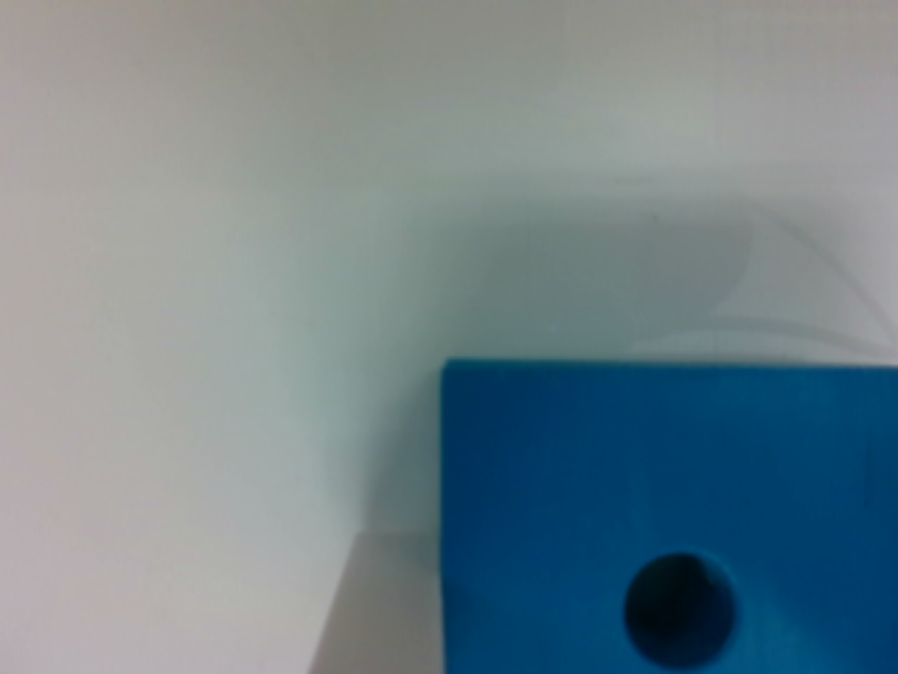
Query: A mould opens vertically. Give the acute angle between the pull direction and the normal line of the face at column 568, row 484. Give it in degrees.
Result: 2°
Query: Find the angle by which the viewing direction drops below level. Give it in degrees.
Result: 88°
